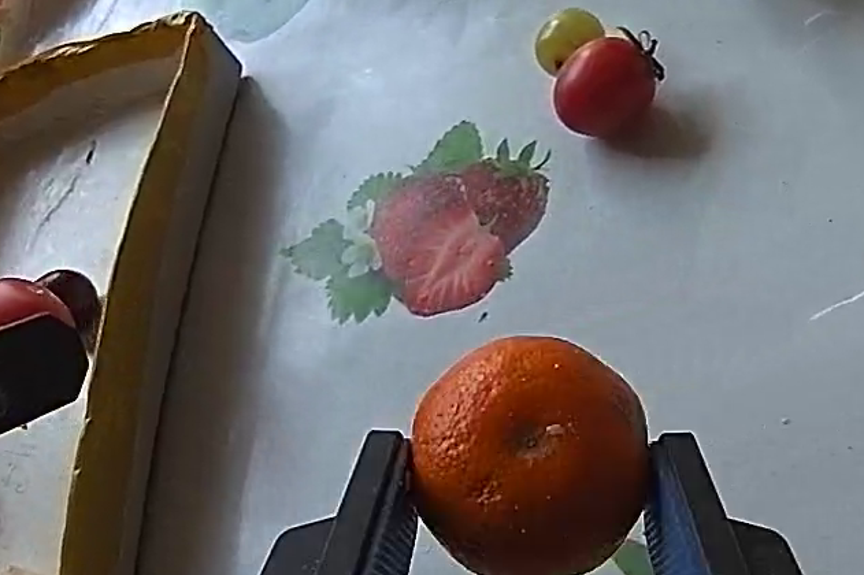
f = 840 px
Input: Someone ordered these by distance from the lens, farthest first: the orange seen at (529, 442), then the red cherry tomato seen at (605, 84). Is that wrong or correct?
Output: Wrong
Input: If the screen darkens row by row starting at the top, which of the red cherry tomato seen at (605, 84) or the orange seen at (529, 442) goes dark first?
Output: The red cherry tomato
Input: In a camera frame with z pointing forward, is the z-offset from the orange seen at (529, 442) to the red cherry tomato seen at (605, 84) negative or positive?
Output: Positive
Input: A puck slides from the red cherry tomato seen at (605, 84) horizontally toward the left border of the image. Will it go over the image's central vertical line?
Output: Yes
